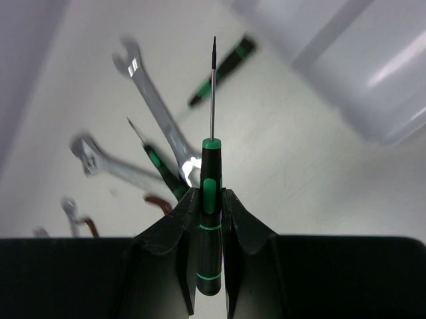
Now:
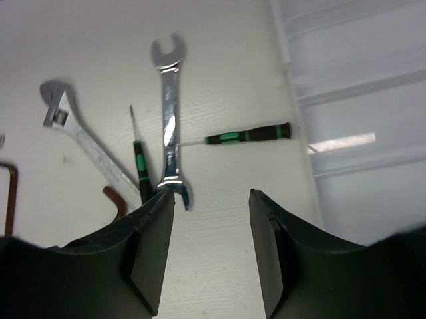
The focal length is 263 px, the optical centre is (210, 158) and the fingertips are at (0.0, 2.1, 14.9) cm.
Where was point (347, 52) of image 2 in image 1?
out of view
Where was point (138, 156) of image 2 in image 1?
[150, 154]
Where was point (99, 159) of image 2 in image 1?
[130, 176]
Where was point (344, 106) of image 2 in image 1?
out of view
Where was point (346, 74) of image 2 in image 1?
out of view
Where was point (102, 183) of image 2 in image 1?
[141, 194]
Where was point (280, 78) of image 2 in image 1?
[215, 4]
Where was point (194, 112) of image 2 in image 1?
[171, 89]
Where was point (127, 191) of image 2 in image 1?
[158, 189]
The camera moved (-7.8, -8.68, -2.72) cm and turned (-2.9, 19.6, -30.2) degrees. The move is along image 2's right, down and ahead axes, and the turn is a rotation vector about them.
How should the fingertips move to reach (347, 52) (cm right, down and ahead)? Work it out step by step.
Same point in image 1: out of view, so can't triangulate
Depth by eye ≈ 27.8 cm
Right of the camera ≈ 14.7 cm
Down from the camera ≈ -11.3 cm
Offset = (right, down, depth) - fingertips = (14.7, -11.3, 27.8) - (0.0, 2.1, 14.9) = (14.7, -13.4, 12.9) cm
Between the fingers? no
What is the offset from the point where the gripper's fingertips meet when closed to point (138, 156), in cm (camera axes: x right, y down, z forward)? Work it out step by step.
Same point in image 1: (150, 154)
Lens distortion: small
Corrected for the turn = (150, 154) rotated by (2.9, -19.6, 30.2) degrees = (63, 80)
Shift in y = 80 - 156 = -76 px
Pixels from centre = 80 - 158 = -78 px
Depth = (focal length * move down - pixels from centre * move ahead) / shift = (263 * (-8.68) - (-78) * (-2.72)) / (-76) = (-2282.84 - 212.16) / (-76) = -2495 / (-76) = 32.8 cm
Right of the camera = (x - centre x) * depth / focal length = (138 - 210) * 32.8 / 263 = -9.0 cm
Down from the camera = (y - centre y) * depth / focal length = (156 - 158) * 32.8 / 263 = -0.2 cm
Offset = (right, down, depth) - fingertips = (-9.0, -0.2, 32.8) - (0.0, 2.1, 14.9) = (-9.0, -2.3, 17.9) cm
Between the fingers? no
